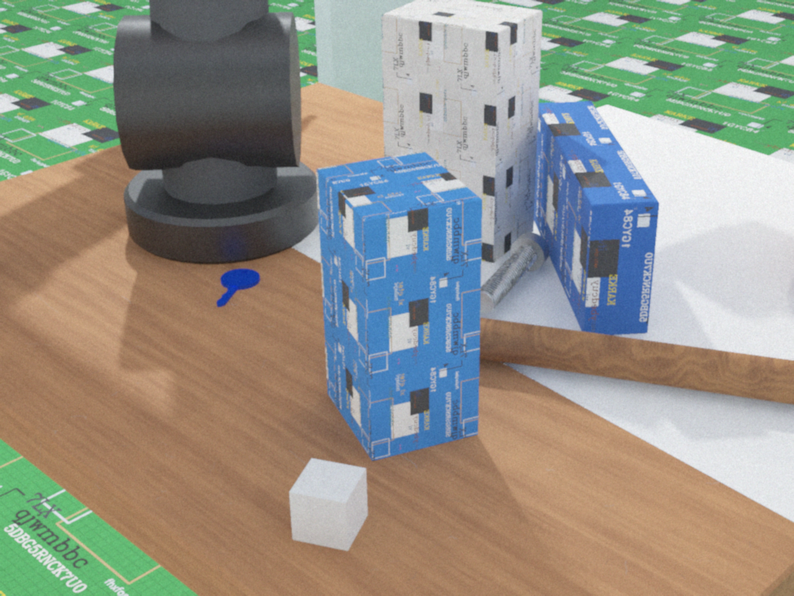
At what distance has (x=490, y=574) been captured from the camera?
0.564 metres

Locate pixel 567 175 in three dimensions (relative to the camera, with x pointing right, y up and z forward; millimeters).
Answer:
(110, 79, 779)

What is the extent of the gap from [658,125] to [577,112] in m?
0.259

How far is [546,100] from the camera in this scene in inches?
132.02

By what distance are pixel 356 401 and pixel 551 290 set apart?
213mm

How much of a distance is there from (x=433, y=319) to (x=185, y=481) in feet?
0.508

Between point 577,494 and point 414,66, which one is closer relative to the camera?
point 577,494

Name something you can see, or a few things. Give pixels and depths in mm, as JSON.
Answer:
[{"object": "bolt", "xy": [514, 269], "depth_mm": 800}, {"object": "key", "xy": [236, 283], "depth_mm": 823}]

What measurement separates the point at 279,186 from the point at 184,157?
0.254 ft

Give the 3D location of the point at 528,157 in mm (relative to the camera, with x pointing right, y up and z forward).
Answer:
(93, 99, 855)

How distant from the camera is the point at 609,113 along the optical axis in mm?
1119

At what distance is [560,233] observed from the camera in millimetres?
813

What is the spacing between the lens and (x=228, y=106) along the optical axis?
2.678ft

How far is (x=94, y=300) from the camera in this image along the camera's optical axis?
811 millimetres

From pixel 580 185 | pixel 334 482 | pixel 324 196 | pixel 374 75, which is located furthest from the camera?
pixel 374 75

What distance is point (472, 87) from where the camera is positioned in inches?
31.40

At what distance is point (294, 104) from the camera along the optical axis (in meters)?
0.853

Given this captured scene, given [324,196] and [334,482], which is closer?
[334,482]
